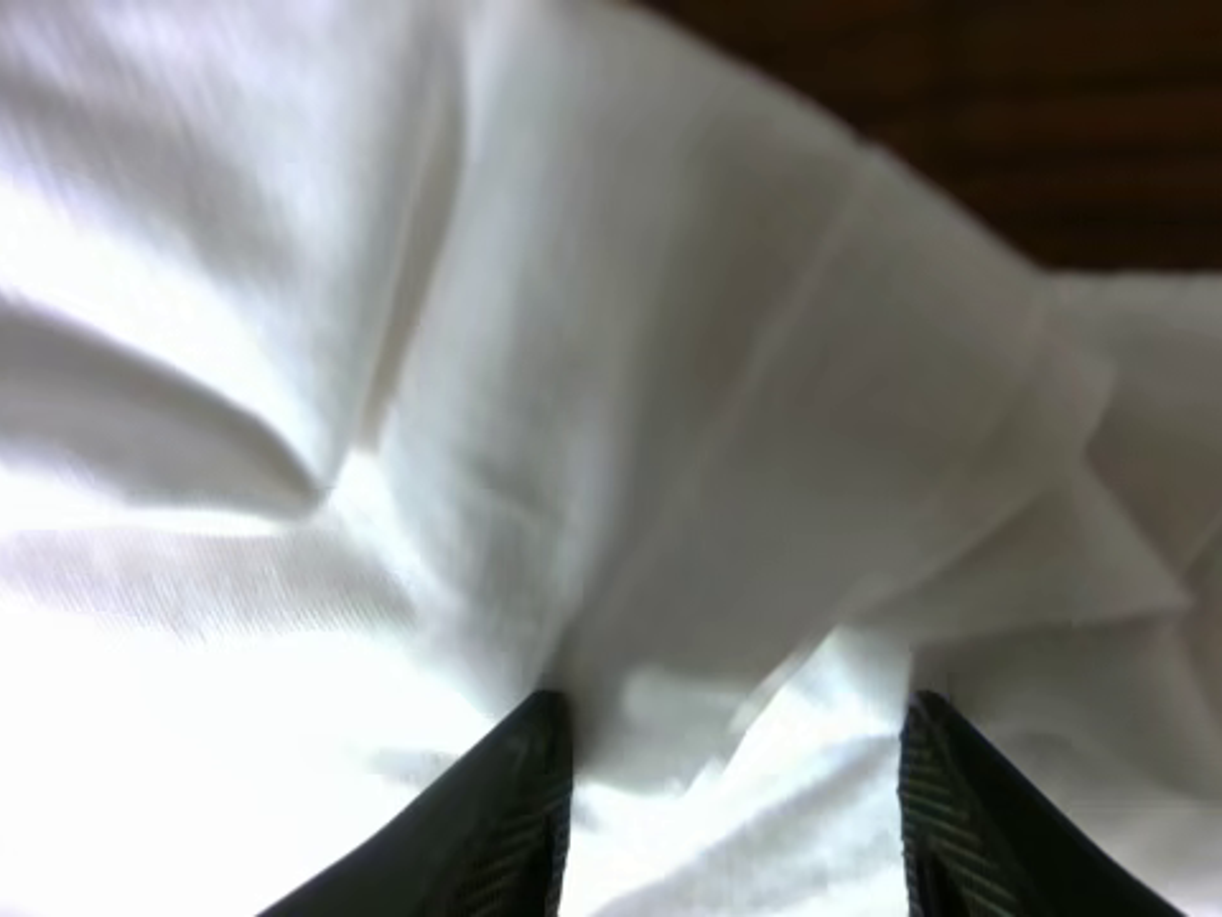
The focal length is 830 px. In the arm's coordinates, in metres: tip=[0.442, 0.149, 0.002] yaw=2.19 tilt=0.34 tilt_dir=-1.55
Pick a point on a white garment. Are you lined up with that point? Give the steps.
White garment: at (408, 225)
Spot straight below the gripper: (751, 730)
Error right in the image ≈ -0.035 m
Error up in the image ≈ 0.059 m
Image right, in the arm's axes = (cos(yaw), sin(yaw)) = (cos(2.19), sin(2.19)) = (-0.580, 0.814)
Image up, in the arm's axes = (-sin(yaw), cos(yaw)) = (-0.814, -0.580)
Move = error right × image right + error up × image up = -0.035 × (-0.580, 0.814) + 0.059 × (-0.814, -0.580) = (-0.028, -0.063) m
New position = tip + move = (0.442, 0.149) + (-0.028, -0.063) = (0.414, 0.086) m
Distance to move = √((-0.028)² + (-0.063)²) = 0.069 m
Lined up (within 0.02 m)? 0.069 ≥ 0.02, so no
